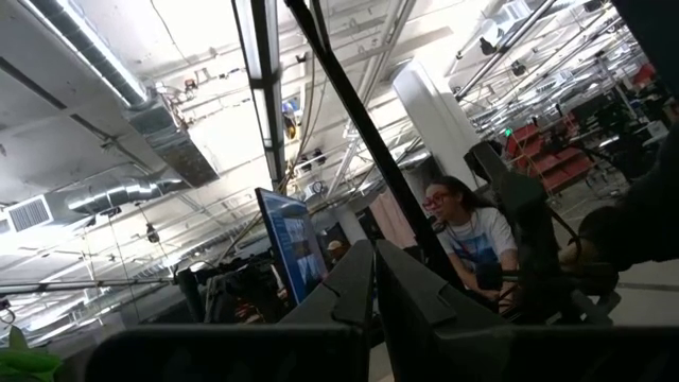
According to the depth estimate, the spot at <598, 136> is 3.5m from the camera.
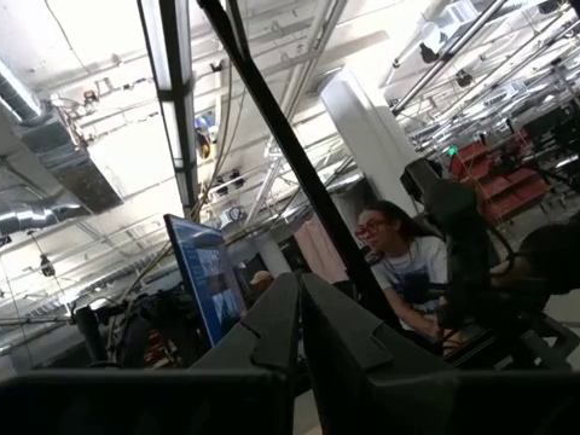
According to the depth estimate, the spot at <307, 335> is 0.1m from the camera.
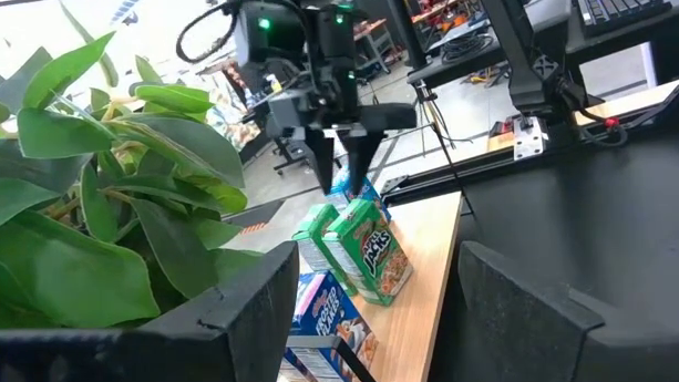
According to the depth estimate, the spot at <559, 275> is 0.4m from the camera.
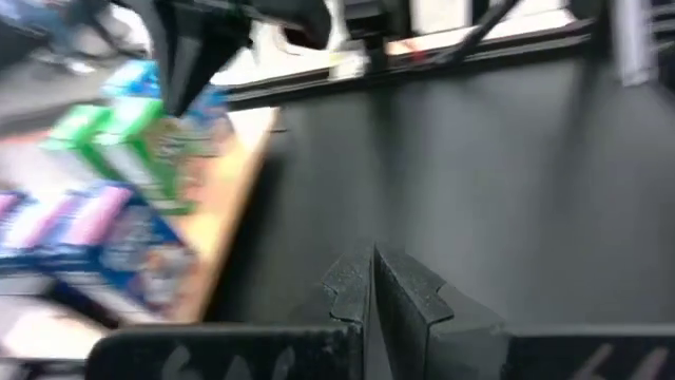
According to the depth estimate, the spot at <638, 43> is 0.5m from the camera.
